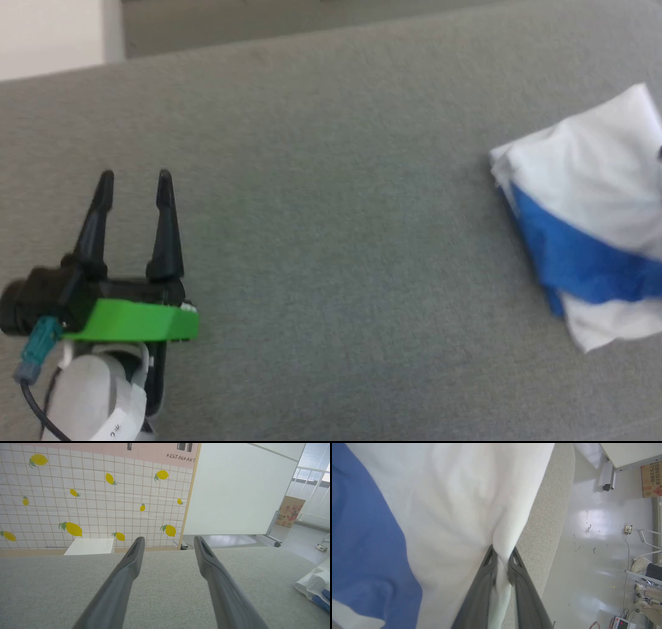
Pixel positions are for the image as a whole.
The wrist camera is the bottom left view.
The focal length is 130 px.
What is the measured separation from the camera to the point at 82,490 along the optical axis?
65.9cm

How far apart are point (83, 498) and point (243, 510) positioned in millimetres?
1330

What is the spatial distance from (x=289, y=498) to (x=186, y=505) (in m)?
2.459

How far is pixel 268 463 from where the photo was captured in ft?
3.528

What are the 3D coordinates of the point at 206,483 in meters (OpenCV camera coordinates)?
(0.344, -0.383, 1.010)

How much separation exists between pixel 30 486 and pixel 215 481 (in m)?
1.177

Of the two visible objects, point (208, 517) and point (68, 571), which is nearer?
point (68, 571)

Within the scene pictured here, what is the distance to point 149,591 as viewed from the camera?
0.238 meters

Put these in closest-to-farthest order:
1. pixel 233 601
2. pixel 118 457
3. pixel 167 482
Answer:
pixel 233 601, pixel 118 457, pixel 167 482

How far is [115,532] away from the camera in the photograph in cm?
80.6

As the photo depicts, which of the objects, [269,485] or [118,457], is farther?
[269,485]

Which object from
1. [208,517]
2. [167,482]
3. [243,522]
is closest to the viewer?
[167,482]

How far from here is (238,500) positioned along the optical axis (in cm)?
116.0

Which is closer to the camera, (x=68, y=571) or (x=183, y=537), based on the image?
(x=68, y=571)

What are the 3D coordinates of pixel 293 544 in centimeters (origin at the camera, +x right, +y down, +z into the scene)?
(166.0, 16.8, 154.3)

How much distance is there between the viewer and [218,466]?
97.6 centimetres

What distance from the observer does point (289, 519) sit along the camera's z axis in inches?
86.52

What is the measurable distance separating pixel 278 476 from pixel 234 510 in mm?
531

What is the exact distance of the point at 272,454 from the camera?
1045 millimetres

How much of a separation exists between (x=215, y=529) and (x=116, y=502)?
0.936 meters

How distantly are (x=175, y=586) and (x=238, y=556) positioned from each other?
0.261 meters

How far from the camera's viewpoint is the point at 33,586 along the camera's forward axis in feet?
0.722

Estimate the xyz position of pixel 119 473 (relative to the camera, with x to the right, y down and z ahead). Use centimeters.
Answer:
(-23.5, -30.6, 67.0)
